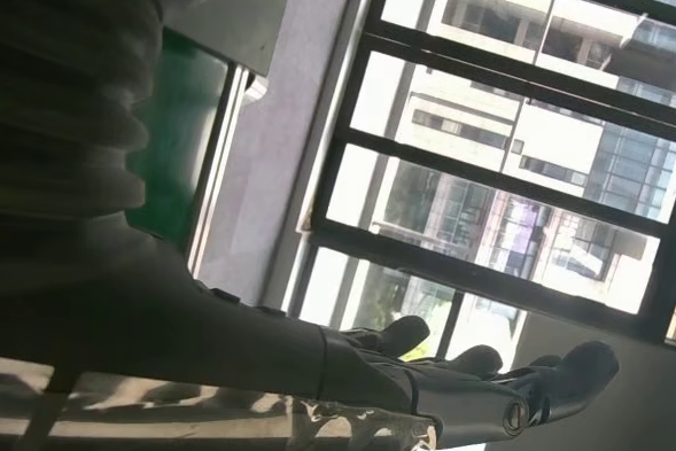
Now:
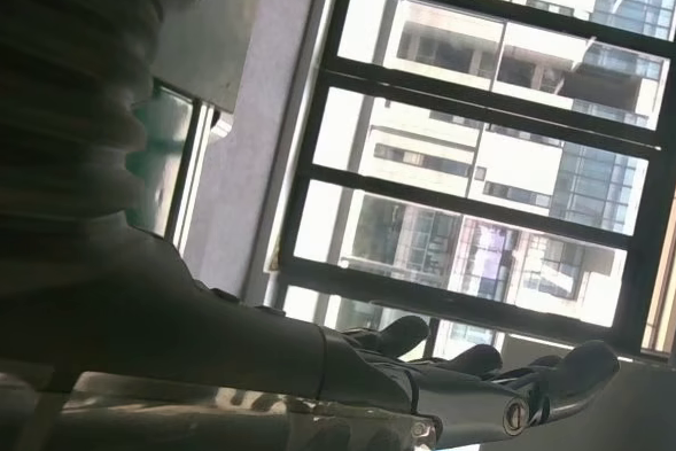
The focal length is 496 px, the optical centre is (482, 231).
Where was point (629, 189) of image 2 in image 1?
[669, 174]
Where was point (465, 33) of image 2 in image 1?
[513, 2]
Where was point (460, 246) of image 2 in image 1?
[492, 218]
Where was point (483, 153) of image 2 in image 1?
[522, 126]
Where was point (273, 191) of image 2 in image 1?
[310, 151]
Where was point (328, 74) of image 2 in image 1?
[370, 37]
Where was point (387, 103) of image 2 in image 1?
[428, 70]
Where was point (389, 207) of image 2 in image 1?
[424, 174]
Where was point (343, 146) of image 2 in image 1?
[382, 111]
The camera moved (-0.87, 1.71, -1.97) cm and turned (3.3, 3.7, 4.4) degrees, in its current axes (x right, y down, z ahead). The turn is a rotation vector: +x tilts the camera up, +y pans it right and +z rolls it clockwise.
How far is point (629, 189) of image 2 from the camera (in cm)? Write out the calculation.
Match in image 1: (669, 174)
Lens distortion: small
Without the rotation = (669, 174) rotated by (-3.3, -3.7, -4.4) degrees = (629, 191)
Shift in y = 191 - 189 = 2 px, too small to triangulate
Depth by eye ~ 285.5 cm
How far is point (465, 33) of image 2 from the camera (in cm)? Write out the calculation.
Match in image 1: (513, 2)
Lens distortion: small
Without the rotation = (513, 2) rotated by (-3.3, -3.7, -4.4) degrees = (464, 36)
Shift in y = 36 - 33 = 3 px, too small to triangulate
Depth by eye ~ 291.8 cm
